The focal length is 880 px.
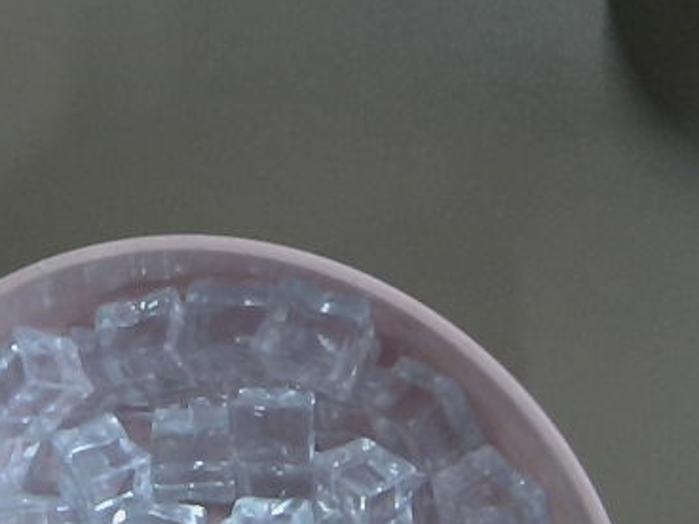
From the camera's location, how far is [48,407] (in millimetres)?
234

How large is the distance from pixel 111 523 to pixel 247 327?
0.234 ft

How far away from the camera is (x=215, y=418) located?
0.798ft

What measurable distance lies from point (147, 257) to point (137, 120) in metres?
0.110

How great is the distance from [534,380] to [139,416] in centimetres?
12.9

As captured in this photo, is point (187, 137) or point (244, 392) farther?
point (187, 137)

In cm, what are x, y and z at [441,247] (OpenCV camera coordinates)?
(3.0, -0.5, 29.5)

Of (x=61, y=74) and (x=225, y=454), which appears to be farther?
(x=61, y=74)

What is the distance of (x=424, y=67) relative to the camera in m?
0.295

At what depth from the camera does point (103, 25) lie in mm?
300

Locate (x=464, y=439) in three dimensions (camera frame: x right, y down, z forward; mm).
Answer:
(30, 46, 235)

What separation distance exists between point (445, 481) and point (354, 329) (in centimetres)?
5.3

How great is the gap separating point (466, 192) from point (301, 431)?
0.334 feet

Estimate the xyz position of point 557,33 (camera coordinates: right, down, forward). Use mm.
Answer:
(68, -75, 293)

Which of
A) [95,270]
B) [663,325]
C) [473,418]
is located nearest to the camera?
[95,270]

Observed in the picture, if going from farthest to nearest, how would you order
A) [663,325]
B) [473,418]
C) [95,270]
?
[663,325]
[473,418]
[95,270]

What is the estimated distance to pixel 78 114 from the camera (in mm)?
300

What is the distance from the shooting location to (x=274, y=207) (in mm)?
297

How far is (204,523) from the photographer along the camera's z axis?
249 mm

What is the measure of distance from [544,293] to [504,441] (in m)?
0.080

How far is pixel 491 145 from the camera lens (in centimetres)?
29.4

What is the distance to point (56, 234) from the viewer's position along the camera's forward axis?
0.989ft

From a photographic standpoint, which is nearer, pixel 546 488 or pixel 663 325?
pixel 546 488
